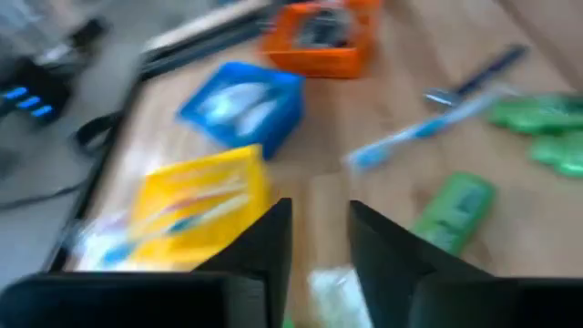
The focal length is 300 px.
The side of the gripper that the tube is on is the right.
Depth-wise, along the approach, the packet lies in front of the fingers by 9.9 cm.
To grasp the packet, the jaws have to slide right.
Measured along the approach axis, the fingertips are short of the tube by 11.0 cm.
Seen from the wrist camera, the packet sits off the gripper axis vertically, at 12.9 cm down.
